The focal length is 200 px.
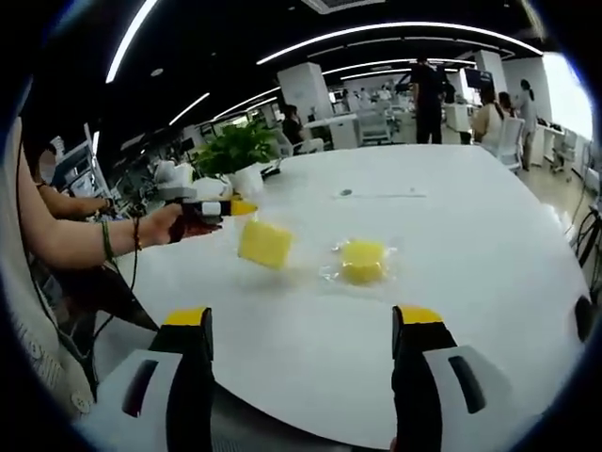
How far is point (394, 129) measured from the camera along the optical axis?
2.596 metres

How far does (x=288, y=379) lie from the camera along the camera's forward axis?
0.209 metres

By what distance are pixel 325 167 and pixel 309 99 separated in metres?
4.519

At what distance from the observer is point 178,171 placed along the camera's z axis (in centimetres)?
29.3

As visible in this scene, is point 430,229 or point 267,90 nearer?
point 430,229

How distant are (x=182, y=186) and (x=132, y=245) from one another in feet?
0.454

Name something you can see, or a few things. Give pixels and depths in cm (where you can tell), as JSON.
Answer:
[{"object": "potted plant", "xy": [246, 160], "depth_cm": 77.4}, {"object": "white table", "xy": [489, 245]}, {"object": "disc", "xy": [346, 192], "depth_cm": 63.0}, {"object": "yellow silicone block", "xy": [264, 243], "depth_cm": 35.8}]

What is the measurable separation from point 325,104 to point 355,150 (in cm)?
437.5

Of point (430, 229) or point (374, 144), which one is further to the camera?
point (374, 144)

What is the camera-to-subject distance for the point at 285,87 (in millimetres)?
4389

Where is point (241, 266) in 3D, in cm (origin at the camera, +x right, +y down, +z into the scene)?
(-14.8, 10.5, 45.7)

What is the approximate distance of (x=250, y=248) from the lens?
0.354 metres

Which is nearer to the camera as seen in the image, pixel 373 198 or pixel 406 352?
pixel 406 352

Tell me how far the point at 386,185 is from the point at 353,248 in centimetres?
34.8

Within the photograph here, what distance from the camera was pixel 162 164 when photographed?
27.4 cm

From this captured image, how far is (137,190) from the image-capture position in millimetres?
4048

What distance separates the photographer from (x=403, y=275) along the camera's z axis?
30.7 cm

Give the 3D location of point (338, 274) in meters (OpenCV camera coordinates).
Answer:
(0.067, 0.097, 0.358)
